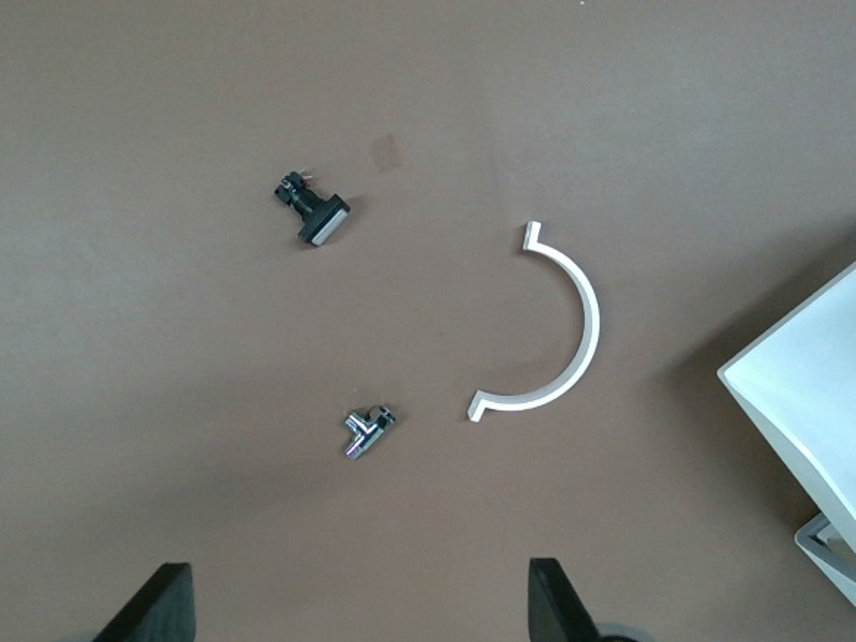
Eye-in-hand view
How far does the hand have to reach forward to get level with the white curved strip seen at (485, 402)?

37.6 cm

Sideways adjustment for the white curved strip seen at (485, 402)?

right: 9.1 cm

